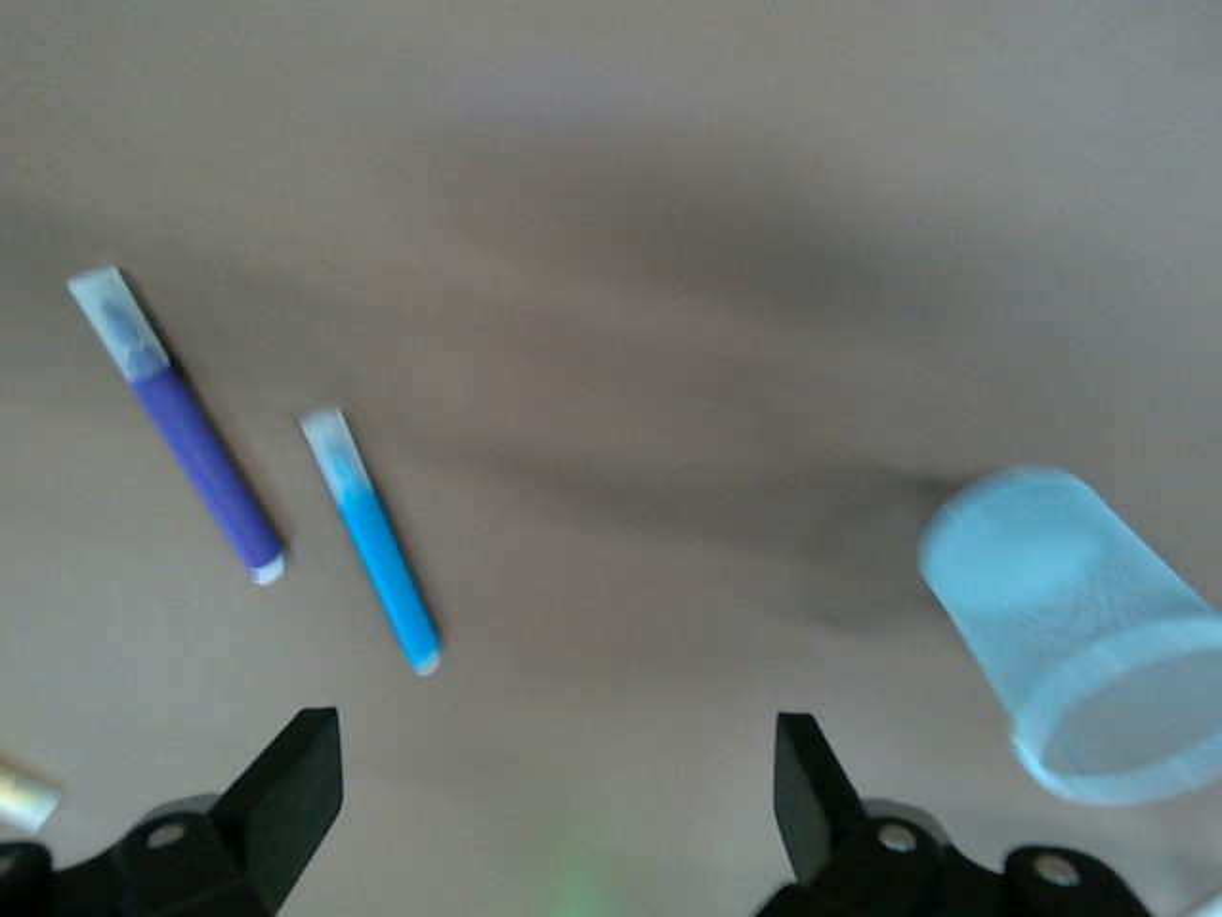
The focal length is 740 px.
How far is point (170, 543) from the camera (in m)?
0.309
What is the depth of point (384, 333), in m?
0.266
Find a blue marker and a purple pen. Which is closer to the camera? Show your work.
Blue marker: pixel (325, 425), depth ≈ 28.1 cm
Purple pen: pixel (111, 310), depth ≈ 24.8 cm
Depths: 24.8 < 28.1
Closer: purple pen
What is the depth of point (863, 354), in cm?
28.0
